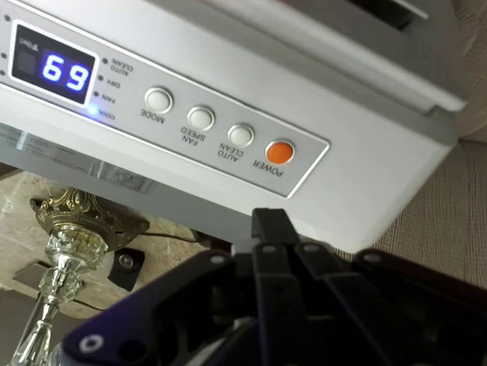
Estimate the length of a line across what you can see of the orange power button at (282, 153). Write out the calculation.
Actual span ~ 1.7 cm
Edges: (266, 153), (293, 153)
Apparent span = 293 - 266 = 27 px
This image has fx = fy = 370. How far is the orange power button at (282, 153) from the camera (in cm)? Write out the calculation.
Distance = focal length * actual span / apparent span = 370 * 1.7 / 27 = 23.3 cm
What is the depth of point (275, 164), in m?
0.230
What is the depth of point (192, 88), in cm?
20.2
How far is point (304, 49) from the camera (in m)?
0.199
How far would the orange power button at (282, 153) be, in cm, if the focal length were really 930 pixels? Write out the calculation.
Distance = focal length * actual span / apparent span = 930 * 1.7 / 27 = 58.6 cm
